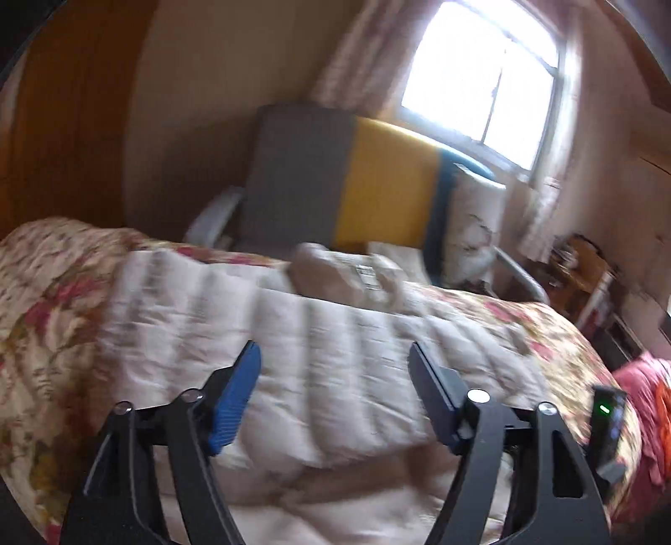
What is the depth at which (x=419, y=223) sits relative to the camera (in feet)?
3.384

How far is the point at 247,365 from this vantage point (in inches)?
3.79

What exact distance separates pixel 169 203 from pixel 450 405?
1.344 metres

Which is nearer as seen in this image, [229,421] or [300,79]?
[229,421]

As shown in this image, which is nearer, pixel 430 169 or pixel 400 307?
pixel 400 307

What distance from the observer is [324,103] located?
0.879 meters

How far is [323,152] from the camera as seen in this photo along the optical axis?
0.857m

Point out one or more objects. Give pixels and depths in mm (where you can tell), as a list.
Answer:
- bright window (486, 79)
- jacket (335, 356): 190 mm

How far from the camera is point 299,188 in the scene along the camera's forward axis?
0.880 meters

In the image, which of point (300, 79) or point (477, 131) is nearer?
point (300, 79)

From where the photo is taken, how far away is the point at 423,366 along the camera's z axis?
0.094 m

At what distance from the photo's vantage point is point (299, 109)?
2.628 ft

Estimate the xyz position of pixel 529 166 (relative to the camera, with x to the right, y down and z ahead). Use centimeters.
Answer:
(136.1, -79.2, 131.2)

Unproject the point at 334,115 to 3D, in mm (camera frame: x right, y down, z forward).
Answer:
(-1, -609, 827)

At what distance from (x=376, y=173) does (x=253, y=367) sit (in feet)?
3.113

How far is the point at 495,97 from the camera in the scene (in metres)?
1.057

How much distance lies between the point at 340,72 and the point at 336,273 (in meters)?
0.965

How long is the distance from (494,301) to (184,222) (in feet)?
4.253
